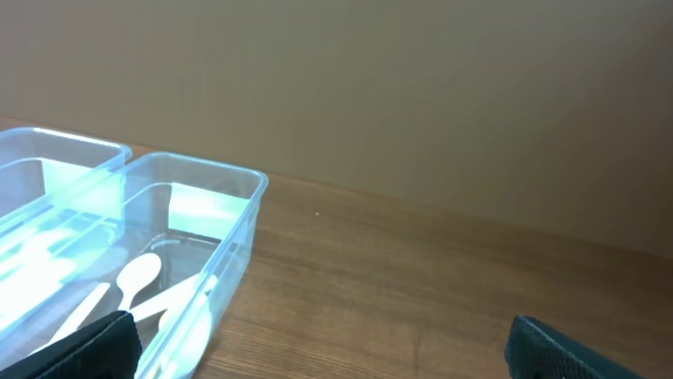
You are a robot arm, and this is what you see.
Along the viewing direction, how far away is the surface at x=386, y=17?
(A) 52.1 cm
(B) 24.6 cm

A

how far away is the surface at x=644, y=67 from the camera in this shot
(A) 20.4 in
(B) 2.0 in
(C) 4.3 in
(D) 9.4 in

A

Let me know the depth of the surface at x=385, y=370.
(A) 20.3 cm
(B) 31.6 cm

B

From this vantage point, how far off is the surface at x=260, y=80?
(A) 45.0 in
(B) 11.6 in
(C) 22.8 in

C

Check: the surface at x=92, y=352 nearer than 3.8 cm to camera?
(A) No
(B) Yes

A

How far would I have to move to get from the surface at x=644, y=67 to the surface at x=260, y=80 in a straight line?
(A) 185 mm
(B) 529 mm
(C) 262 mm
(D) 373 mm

B

